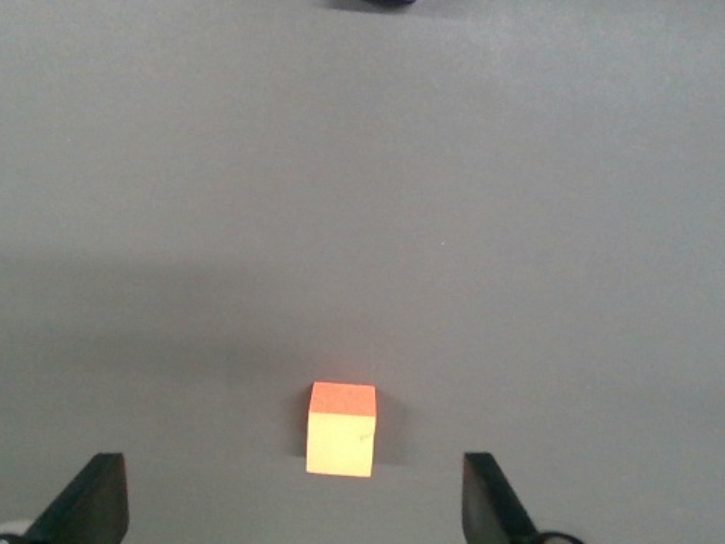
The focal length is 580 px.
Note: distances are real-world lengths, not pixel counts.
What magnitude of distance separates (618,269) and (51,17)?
552 millimetres

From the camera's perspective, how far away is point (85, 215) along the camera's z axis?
520mm

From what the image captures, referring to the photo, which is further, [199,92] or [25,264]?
[25,264]

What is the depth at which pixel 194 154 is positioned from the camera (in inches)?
19.96

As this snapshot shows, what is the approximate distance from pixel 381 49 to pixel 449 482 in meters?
0.424

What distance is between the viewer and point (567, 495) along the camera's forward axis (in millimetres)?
598

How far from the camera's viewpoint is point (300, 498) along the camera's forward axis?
59.7 cm

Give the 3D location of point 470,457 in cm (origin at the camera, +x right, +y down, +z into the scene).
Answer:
(2.9, 5.0, 15.7)

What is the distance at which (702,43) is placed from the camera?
1.610 ft

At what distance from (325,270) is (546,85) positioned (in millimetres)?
250

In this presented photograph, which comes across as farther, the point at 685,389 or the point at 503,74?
the point at 685,389

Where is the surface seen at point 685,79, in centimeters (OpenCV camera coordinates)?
(27.0, -16.2, 49.8)

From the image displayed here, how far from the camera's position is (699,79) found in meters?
0.498

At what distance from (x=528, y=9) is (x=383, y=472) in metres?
0.451

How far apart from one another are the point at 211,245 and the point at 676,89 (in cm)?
42.7

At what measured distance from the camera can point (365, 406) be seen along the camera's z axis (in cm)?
52.6

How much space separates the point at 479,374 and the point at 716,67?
33.2cm

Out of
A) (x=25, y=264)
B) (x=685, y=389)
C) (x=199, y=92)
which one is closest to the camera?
(x=199, y=92)

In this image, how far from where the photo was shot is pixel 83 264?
1.743ft

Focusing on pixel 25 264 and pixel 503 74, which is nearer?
pixel 503 74

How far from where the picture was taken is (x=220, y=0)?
0.475 metres

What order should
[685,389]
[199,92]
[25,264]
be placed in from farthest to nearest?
[685,389] > [25,264] > [199,92]

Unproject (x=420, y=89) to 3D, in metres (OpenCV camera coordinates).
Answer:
(0.049, -0.157, 0.496)
